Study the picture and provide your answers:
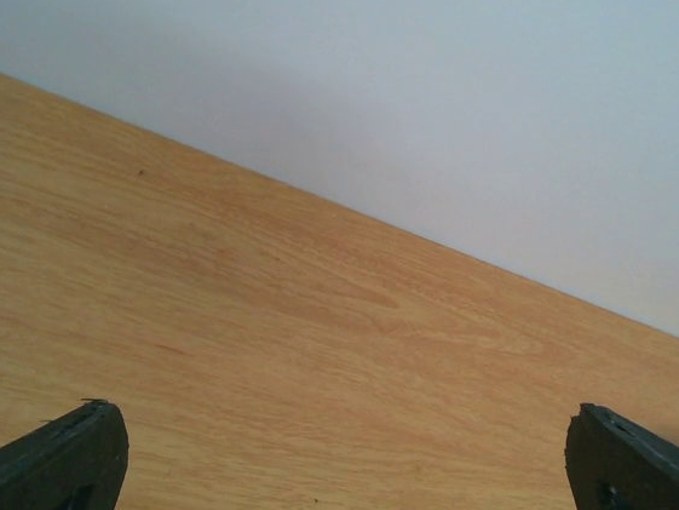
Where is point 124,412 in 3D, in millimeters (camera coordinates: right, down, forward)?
(-100, 73, 219)

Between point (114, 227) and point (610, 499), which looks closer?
point (610, 499)

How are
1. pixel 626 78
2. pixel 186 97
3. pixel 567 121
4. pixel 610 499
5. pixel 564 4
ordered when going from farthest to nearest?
pixel 186 97
pixel 567 121
pixel 626 78
pixel 564 4
pixel 610 499

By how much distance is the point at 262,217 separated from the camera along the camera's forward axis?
31.3 centimetres

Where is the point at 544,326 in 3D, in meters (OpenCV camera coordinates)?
(0.154, 0.054, 0.352)

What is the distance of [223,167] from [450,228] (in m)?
0.168

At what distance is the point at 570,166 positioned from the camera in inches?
11.49

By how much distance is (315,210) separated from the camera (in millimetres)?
334

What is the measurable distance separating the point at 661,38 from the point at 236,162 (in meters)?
0.252

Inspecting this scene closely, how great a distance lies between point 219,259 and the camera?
284 mm

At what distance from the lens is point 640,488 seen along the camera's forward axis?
2.77 inches

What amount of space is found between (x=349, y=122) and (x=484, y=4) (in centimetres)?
9.9

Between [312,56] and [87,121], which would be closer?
[312,56]

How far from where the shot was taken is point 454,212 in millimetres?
338

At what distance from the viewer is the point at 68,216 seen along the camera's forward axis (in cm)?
26.4

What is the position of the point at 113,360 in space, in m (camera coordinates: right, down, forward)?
(-0.110, 0.051, 0.230)

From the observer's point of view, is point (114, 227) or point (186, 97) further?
point (186, 97)

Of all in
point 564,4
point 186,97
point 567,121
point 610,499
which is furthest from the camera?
point 186,97

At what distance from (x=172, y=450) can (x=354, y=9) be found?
0.231 metres

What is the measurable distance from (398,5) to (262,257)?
0.520 ft

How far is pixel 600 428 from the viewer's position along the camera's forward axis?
0.082 m

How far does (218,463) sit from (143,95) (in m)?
0.224

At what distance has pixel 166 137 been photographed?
1.054 feet
